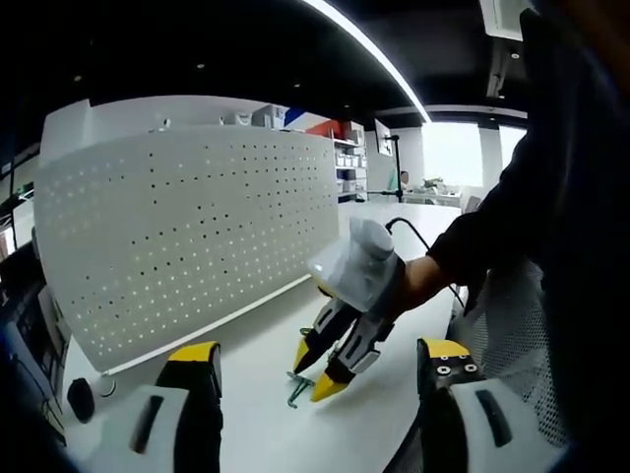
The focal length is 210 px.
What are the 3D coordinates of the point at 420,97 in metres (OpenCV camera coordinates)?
(2.365, -3.359, 3.408)

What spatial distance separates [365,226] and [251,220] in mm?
288

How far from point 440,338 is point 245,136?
50.8cm

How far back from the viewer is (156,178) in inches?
9.47

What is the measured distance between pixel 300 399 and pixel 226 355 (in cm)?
15.0

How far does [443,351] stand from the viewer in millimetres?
81

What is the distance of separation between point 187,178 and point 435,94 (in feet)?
17.128

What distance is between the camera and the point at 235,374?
24.9 centimetres

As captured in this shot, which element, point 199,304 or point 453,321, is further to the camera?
point 199,304

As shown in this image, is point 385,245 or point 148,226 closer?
point 385,245

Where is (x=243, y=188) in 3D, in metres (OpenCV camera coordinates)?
(-0.140, -0.107, 0.371)

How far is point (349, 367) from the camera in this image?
0.593 feet

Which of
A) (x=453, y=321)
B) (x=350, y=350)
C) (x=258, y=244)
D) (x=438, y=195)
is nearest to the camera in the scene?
(x=350, y=350)

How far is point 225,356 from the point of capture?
0.936ft

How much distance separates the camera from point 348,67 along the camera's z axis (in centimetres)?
237.5

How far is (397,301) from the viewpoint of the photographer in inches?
7.71

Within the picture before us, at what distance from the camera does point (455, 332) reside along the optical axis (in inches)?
10.49

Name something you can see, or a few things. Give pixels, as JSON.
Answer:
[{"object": "dark sleeve", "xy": [512, 217]}]
